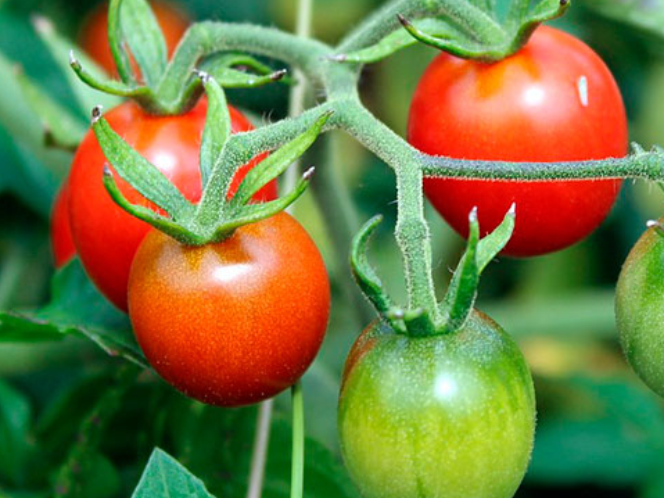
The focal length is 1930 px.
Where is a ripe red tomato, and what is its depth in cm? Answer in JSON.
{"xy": [521, 129], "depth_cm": 24.1}
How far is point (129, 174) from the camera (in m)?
0.22
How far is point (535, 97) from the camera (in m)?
0.24
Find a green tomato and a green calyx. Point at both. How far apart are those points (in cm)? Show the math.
Green tomato: at (437, 423), depth ≈ 21.6 cm
Green calyx: at (215, 172), depth ≈ 21.9 cm
Gap across the image ≈ 3.8 cm
Depth gap = 21.9 - 21.6 = 0.3 cm
Straight-line distance = √(gap across the image² + depth gap²) = √(3.8² + 0.3²) = 3.8 cm
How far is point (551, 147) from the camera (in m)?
0.24
